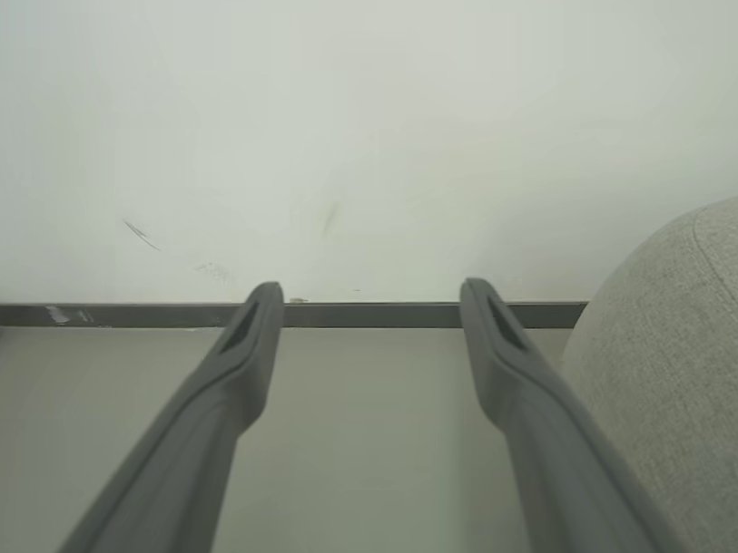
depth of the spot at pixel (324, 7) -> The picture puts the spot at pixel (324, 7) at a depth of 38.7 cm.
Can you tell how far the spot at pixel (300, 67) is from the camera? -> The spot at pixel (300, 67) sits 42.1 cm from the camera.
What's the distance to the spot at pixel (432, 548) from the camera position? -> In camera coordinates, the spot at pixel (432, 548) has a depth of 41.8 cm.
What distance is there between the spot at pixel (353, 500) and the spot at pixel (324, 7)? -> Straight-line distance, the spot at pixel (353, 500) to the spot at pixel (324, 7): 46.8 cm.
